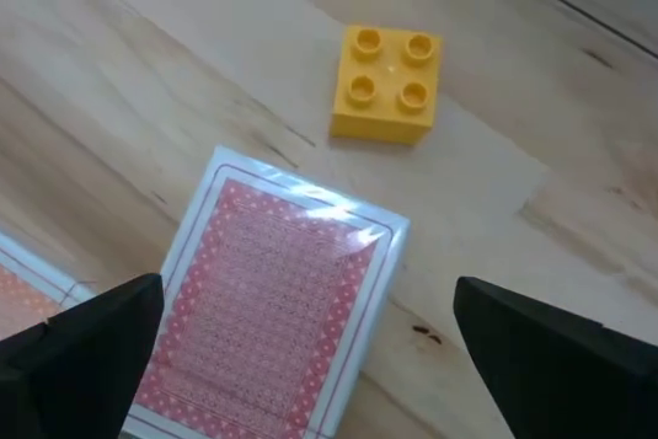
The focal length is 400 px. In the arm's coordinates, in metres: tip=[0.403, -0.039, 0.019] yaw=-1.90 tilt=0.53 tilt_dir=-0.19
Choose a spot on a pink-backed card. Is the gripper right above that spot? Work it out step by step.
Pink-backed card: at (279, 264)
Where the gripper would land: (311, 292)
Error right in the picture ≈ -0.010 m
Error up in the picture ≈ 0.008 m
Picture right, in the arm's axes = (cos(yaw), sin(yaw)) = (cos(-1.90), sin(-1.90)) = (-0.323, -0.946)
Picture up, in the arm's axes = (-sin(yaw), cos(yaw)) = (0.946, -0.323)
Move = error right × picture right + error up × picture up = -0.010 × (-0.323, -0.946) + 0.008 × (0.946, -0.323) = (0.011, 0.007) m
New position = tip + move = (0.403, -0.039) + (0.011, 0.007) = (0.414, -0.032) m
Length of the move = √(0.011² + 0.007²) = 0.013 m
Lined up (within 0.02 m)? 0.013 < 0.02, so yes
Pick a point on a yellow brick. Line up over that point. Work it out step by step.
Yellow brick: at (389, 65)
Where the gripper would land: (311, 292)
Error right in the picture ≈ 0.025 m
Error up in the picture ≈ 0.072 m
Picture right, in the arm's axes = (cos(yaw), sin(yaw)) = (cos(-1.90), sin(-1.90)) = (-0.323, -0.946)
Picture up, in the arm's axes = (-sin(yaw), cos(yaw)) = (0.946, -0.323)
Move = error right × picture right + error up × picture up = 0.025 × (-0.323, -0.946) + 0.072 × (0.946, -0.323) = (0.060, -0.047) m
New position = tip + move = (0.403, -0.039) + (0.060, -0.047) = (0.463, -0.086) m
Length of the move = √(0.060² + (-0.047)²) = 0.076 m
Lined up already (within 0.02 m)? 0.076 ≥ 0.02, so no
